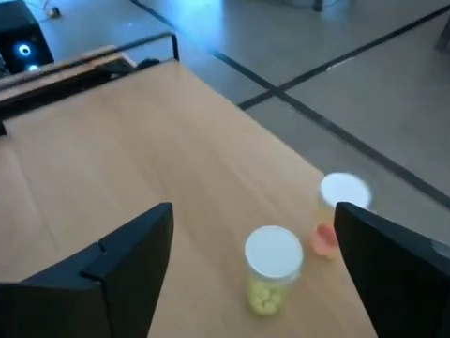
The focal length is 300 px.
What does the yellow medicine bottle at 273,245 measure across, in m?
0.022 meters
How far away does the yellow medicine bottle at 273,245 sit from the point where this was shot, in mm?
140 millimeters
